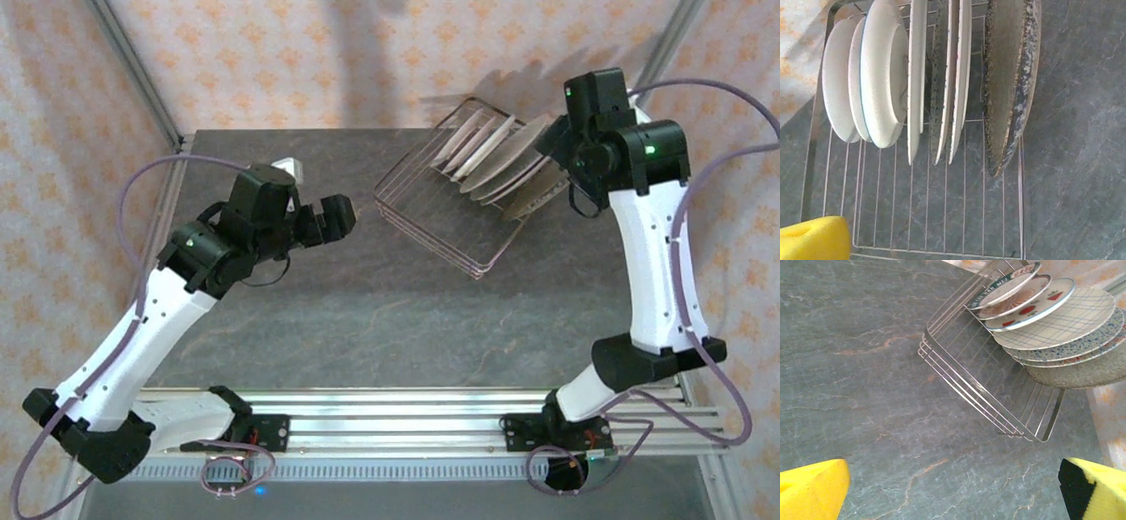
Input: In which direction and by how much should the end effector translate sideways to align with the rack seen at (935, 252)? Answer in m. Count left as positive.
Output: 0.091
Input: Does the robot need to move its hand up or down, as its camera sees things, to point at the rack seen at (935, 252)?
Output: down
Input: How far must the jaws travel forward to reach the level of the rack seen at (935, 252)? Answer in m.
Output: 0.269
